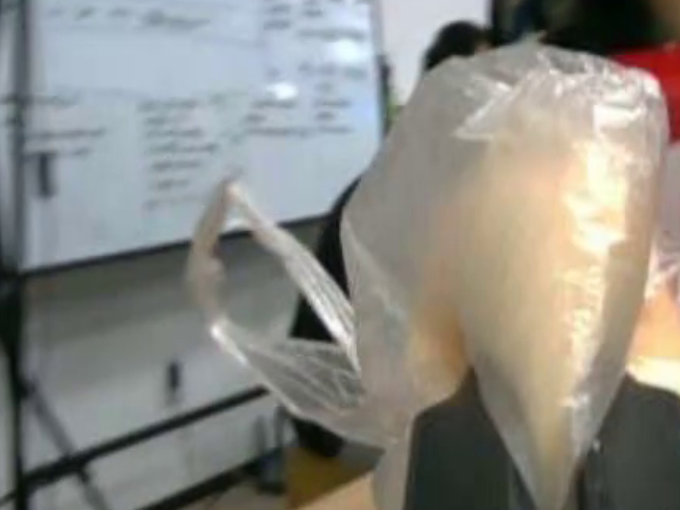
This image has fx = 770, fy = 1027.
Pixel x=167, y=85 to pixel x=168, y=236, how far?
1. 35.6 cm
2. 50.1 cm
1
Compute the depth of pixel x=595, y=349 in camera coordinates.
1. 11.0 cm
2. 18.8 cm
1
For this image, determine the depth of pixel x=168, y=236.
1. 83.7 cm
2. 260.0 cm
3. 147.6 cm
2
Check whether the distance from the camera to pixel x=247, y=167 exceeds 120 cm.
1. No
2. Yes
2
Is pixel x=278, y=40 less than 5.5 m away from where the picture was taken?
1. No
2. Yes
2
